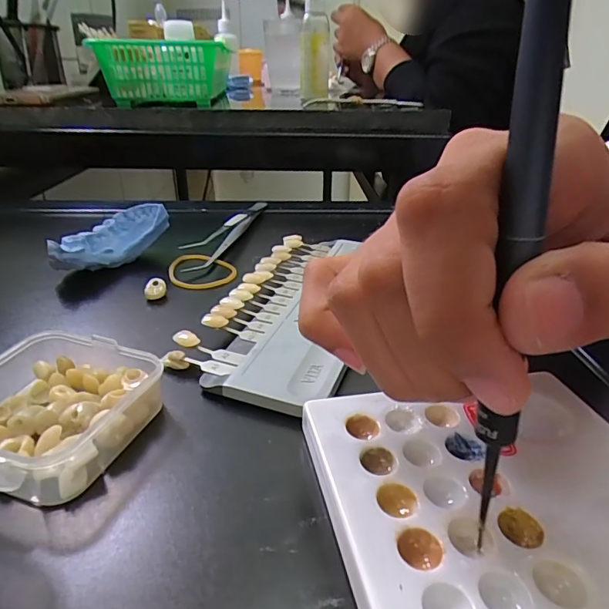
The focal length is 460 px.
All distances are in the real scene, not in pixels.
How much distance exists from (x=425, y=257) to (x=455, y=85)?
66.2 centimetres

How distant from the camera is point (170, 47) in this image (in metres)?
0.438

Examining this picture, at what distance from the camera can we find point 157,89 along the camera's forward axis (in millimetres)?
463

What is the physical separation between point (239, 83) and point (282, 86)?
162 mm

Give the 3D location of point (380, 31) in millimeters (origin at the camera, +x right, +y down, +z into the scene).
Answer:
(128, -462, 779)

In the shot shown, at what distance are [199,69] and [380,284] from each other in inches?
17.46

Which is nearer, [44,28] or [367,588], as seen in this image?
[367,588]

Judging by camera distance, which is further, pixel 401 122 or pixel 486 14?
pixel 486 14

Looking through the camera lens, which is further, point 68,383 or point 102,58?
point 102,58

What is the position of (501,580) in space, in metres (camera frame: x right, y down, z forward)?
(0.044, 0.061, 0.102)

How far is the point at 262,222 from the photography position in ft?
1.181

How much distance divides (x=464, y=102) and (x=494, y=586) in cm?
67.1

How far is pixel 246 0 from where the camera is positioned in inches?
44.84

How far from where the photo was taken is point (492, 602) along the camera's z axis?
98 millimetres

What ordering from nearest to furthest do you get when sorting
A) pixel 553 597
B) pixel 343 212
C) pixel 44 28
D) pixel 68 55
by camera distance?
pixel 553 597 < pixel 343 212 < pixel 44 28 < pixel 68 55

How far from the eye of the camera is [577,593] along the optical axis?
10.0 cm

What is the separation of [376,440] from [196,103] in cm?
43.8

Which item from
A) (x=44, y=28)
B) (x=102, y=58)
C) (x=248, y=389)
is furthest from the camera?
(x=44, y=28)

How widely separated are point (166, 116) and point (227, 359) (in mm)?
340

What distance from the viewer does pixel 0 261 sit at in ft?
1.397

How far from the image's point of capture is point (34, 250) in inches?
16.83

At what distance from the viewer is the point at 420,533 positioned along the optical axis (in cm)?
11.3

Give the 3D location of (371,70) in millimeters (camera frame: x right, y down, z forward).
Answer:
(113, -391, 771)
